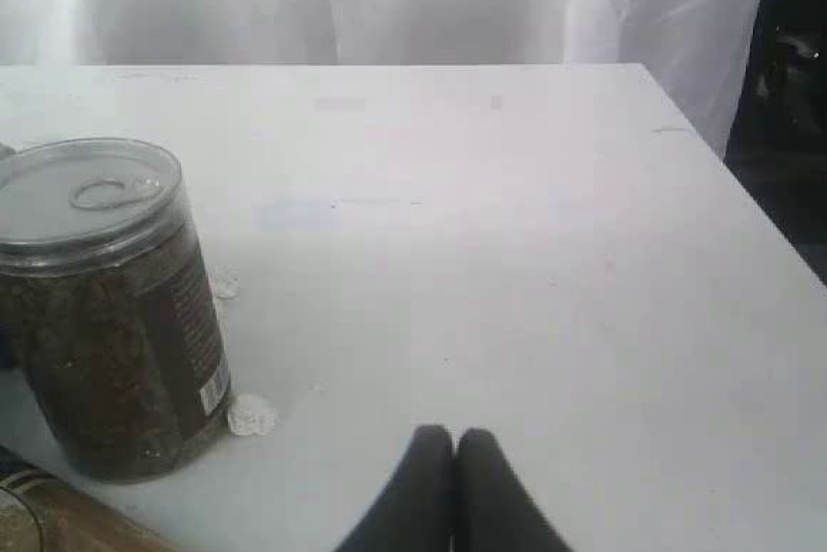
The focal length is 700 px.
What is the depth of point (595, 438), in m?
0.30
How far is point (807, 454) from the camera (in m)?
0.29
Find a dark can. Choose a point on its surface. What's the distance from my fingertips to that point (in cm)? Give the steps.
Where the fingertips would meet: at (451, 477), depth: about 12.0 cm
Dark can: at (109, 318), depth: about 25.0 cm
Forward = object depth - fingertip depth = 25.0 - 12.0 = 13.0 cm
Right of the fingertips: about -12.1 cm
Down from the fingertips: about -2.2 cm
Straight-line distance = sqrt(forward^2 + right^2 + down^2) = sqrt(13.0^2 + (-12.1)^2 + (-2.2)^2) = 17.9 cm
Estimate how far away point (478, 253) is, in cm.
42.2
